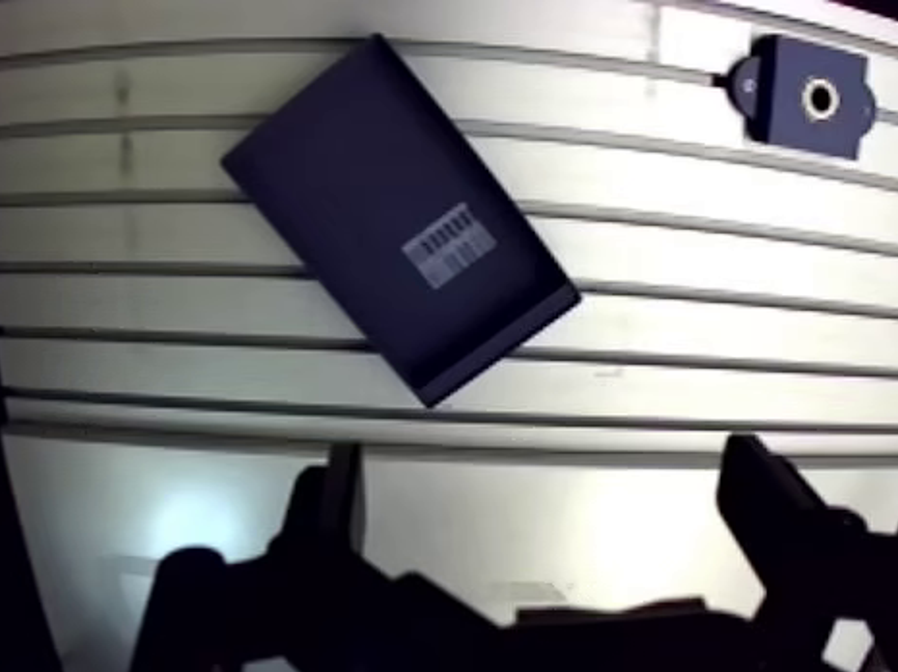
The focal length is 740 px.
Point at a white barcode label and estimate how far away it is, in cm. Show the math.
Location: (452, 242)
Endpoints: (419, 269), (478, 223)
Span in pixels = sqrt((478 - 419)^2 + (269 - 223)^2) = 75 px
Actual span ≈ 4.9 cm
Depth = focal length * actual span / span in pixels = 740 * 4.9 / 75 = 48.3 cm
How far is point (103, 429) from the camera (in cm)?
52.9
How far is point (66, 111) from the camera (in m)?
0.44
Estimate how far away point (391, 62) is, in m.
0.43
